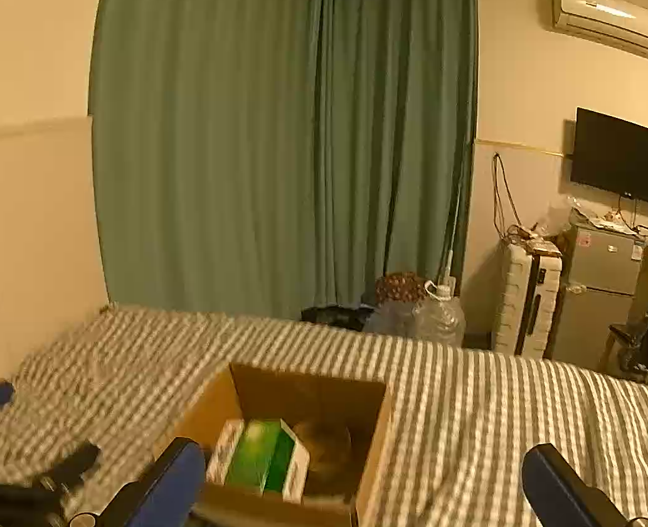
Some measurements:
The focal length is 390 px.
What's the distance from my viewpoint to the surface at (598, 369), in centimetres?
Approx. 145.0 centimetres.
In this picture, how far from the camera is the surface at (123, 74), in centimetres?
Approx. 92.0 centimetres.
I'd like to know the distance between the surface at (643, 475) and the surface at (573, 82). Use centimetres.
Approx. 215.3 centimetres.
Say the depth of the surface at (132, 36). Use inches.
Approx. 35.7 inches.
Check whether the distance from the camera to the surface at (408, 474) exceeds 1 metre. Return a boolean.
False
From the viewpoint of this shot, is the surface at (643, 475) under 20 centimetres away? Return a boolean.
False
